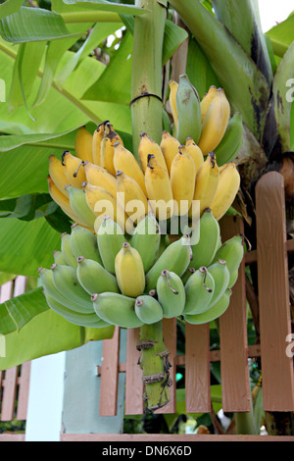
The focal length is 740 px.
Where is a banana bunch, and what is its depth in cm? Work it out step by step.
Pixel: (140, 274)
Edges: (40, 280), (238, 268)
Apparent size = √((238 − 40)² + (280 − 268)²) = 198 px
Physical size ≈ 31.3 cm
Distance from the camera = focal length × physical size / apparent size = 740 × 31.3 / 198 = 117.0 cm
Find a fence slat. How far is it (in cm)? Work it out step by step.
Pixel: (235, 335)
Edges: (231, 216), (235, 410)
Apparent size = √((235 − 231)² + (410 − 216)²) = 194 px
Physical size ≈ 41.1 cm
Distance from the camera = focal length × physical size / apparent size = 740 × 41.1 / 194 = 156.8 cm
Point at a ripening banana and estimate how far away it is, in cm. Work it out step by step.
Pixel: (182, 181)
Edges: (182, 215), (183, 145)
Apparent size = √((183 − 182)² + (215 − 145)²) = 70 px
Physical size ≈ 11.3 cm
Distance from the camera = focal length × physical size / apparent size = 740 × 11.3 / 70 = 119.5 cm
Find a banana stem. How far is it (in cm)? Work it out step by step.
Pixel: (154, 367)
Edges: (152, 324), (157, 408)
Apparent size = √((157 − 152)² + (408 − 324)²) = 84 px
Physical size ≈ 13.1 cm
Distance from the camera = focal length × physical size / apparent size = 740 × 13.1 / 84 = 115.4 cm
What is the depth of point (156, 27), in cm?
134.3
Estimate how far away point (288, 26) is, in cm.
176.2
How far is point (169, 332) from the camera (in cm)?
176.4
